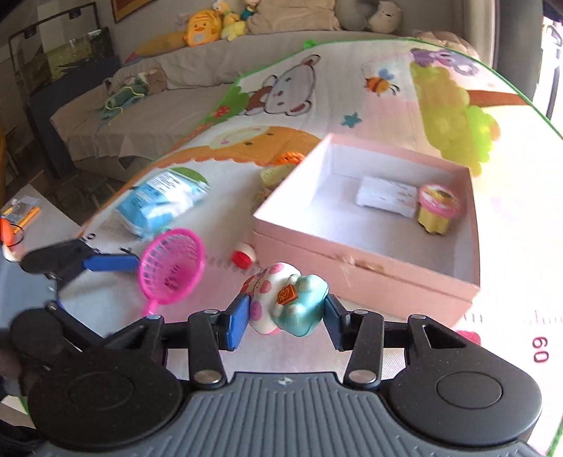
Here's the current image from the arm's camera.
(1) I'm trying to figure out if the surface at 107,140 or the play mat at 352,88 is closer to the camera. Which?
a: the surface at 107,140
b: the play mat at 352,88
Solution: b
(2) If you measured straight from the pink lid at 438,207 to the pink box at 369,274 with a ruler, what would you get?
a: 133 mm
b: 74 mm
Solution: a
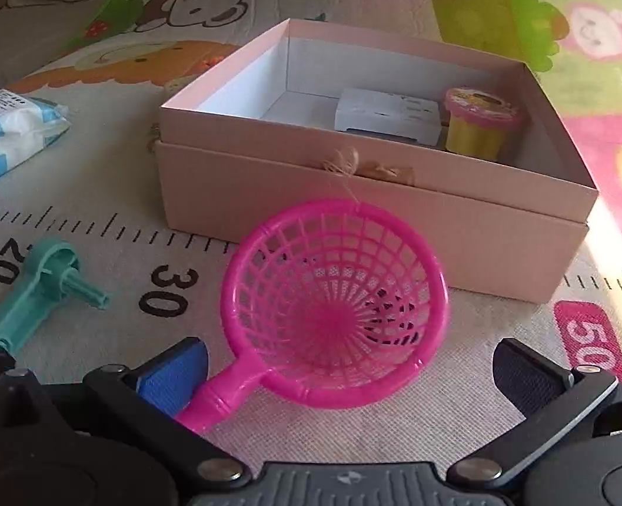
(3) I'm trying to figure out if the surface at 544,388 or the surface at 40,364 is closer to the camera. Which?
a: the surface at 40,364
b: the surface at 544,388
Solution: b
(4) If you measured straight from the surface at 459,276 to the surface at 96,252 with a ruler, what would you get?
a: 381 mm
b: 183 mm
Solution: b
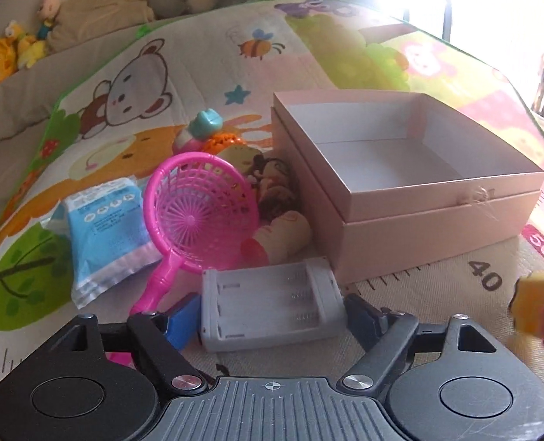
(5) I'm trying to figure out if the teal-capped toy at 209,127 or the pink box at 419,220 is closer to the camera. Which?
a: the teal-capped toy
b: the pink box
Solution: b
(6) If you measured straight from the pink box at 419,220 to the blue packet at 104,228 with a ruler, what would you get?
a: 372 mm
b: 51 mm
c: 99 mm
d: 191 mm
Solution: d
